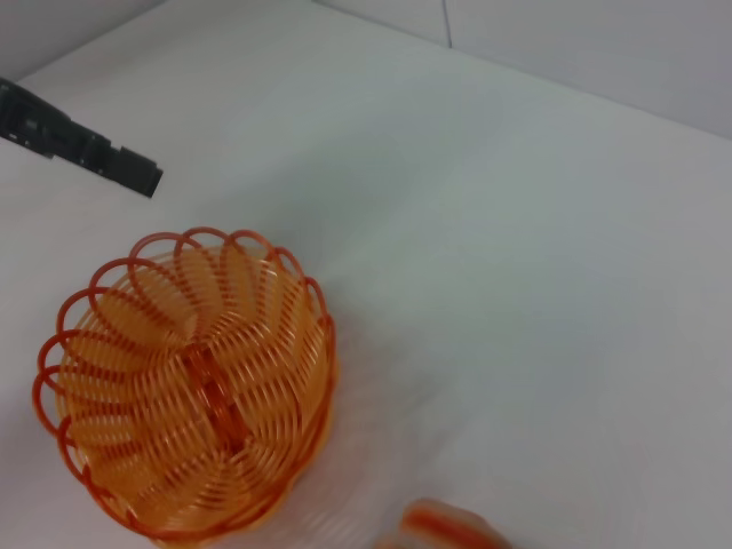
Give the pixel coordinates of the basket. (301,308)
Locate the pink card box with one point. Can't see any pink card box
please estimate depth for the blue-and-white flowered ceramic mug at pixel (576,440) Blue-and-white flowered ceramic mug not visible
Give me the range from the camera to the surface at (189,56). Approximately 67.3 cm
